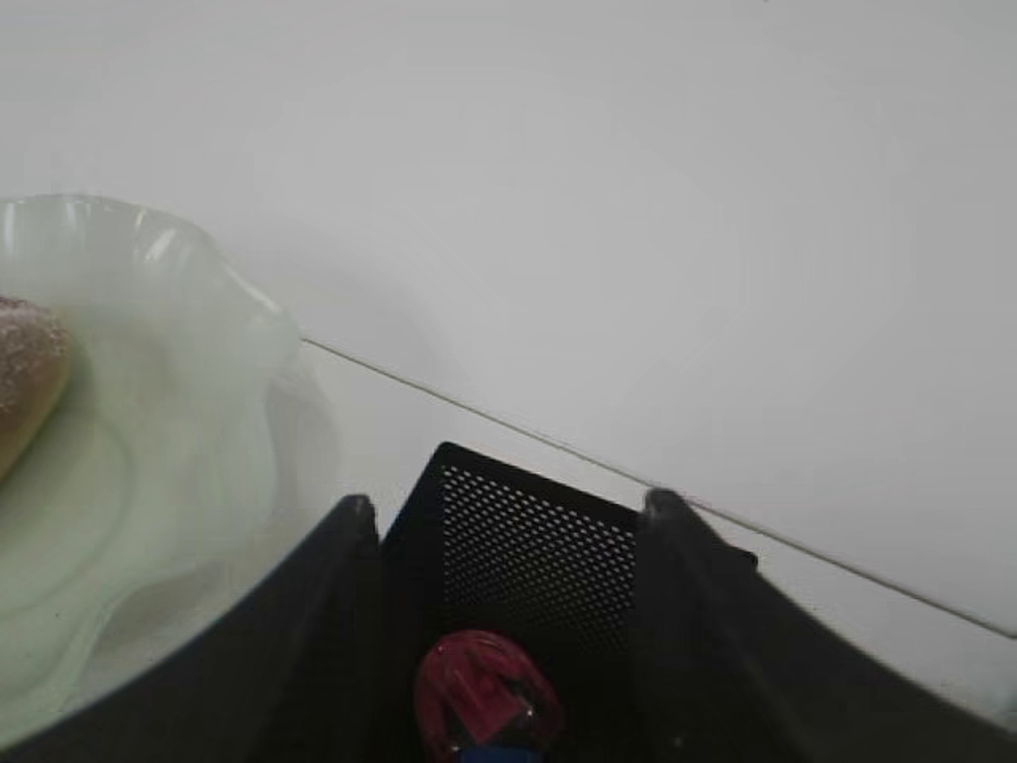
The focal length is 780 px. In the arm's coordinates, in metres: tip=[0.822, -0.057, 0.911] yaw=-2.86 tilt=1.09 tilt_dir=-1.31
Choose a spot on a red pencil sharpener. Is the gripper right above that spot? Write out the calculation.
Red pencil sharpener: pixel (485, 697)
Going straight down, the gripper lands at: (477, 708)
Gap right in the picture ≈ 0.002 m
Gap up in the picture ≈ 0.004 m
Picture right, in the arm's axes = (cos(yaw), sin(yaw)) = (cos(-2.86), sin(-2.86)) = (-0.961, -0.278)
Picture up, in the arm's axes = (-sin(yaw), cos(yaw)) = (0.278, -0.961)
Move = gap right × picture right + gap up × picture up = 0.002 × (-0.961, -0.278) + 0.004 × (0.278, -0.961) = (-0.001, -0.004) m
Target = tip + move = (0.822, -0.057) + (-0.001, -0.004) = (0.821, -0.061) m
Distance to move = √((-0.001)² + (-0.004)²) = 0.004 m
Lined up (within 0.02 m)? 0.004 < 0.02, so yes
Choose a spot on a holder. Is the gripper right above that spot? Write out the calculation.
Holder: pixel (541, 542)
Going straight down, the gripper lands at: (477, 708)
Gap right in the picture ≈ 0.012 m
Gap up in the picture ≈ 0.023 m
Picture right, in the arm's axes = (cos(yaw), sin(yaw)) = (cos(-2.86), sin(-2.86)) = (-0.961, -0.278)
Picture up, in the arm's axes = (-sin(yaw), cos(yaw)) = (0.278, -0.961)
Move = gap right × picture right + gap up × picture up = 0.012 × (-0.961, -0.278) + 0.023 × (0.278, -0.961) = (-0.005, -0.025) m
Target = tip + move = (0.822, -0.057) + (-0.005, -0.025) = (0.817, -0.082) m
Distance to move = √((-0.005)² + (-0.025)²) = 0.025 m
Lined up (within 0.02 m)? 0.025 ≥ 0.02, so no
